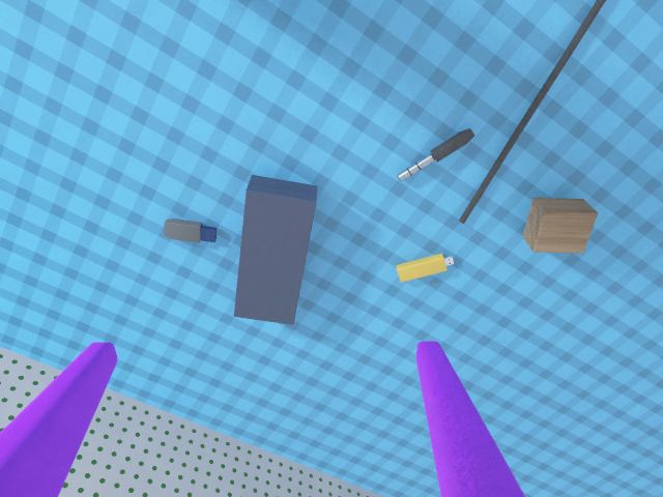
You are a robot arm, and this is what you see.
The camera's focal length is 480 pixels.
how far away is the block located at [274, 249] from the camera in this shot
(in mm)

363 millimetres

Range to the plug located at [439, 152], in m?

0.343 metres

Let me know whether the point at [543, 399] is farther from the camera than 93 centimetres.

Nope

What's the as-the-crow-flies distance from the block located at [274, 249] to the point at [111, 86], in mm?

159 millimetres

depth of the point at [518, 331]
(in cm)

44.4 centimetres

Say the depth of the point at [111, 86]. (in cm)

32.9 centimetres

